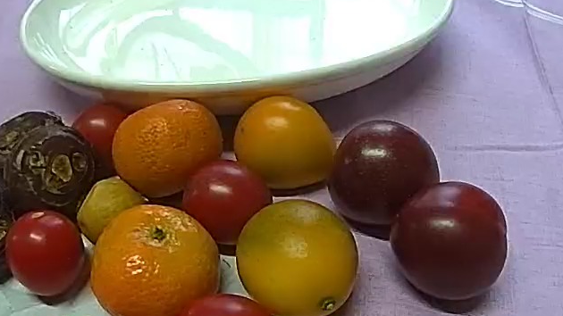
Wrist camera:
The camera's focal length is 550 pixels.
The estimated width of the small orange fruit at (165, 139) is 4.1 centimetres.
The z-distance from the camera to the small orange fruit at (165, 139) is 19.7 centimetres.
Seen from the camera, the wide white plate lies at a depth of 32.9 centimetres.
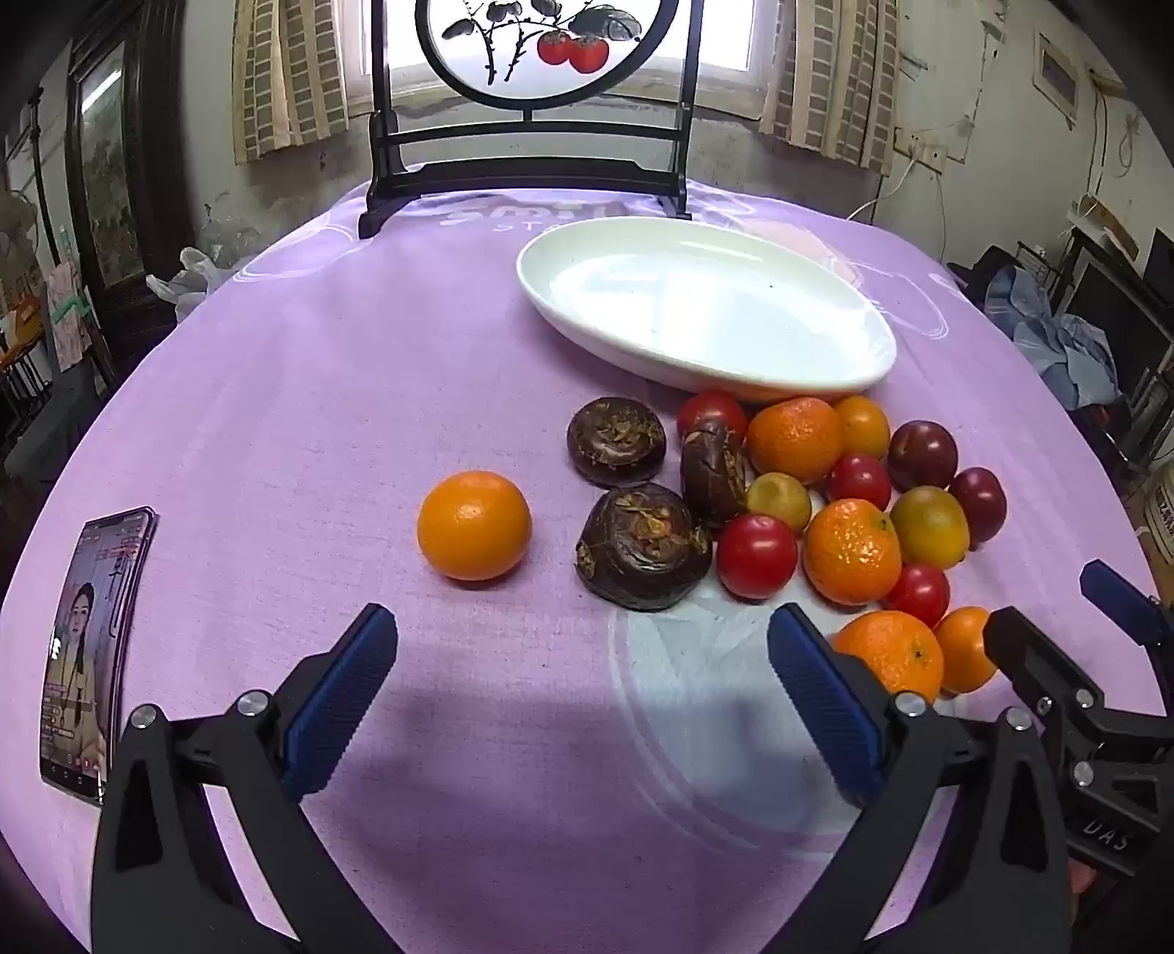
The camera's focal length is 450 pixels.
The z-distance from the camera to the white plate is 28.7 centimetres.
Seen from the camera, the small orange fruit at (475, 518) lies at a depth of 13.9 centimetres.
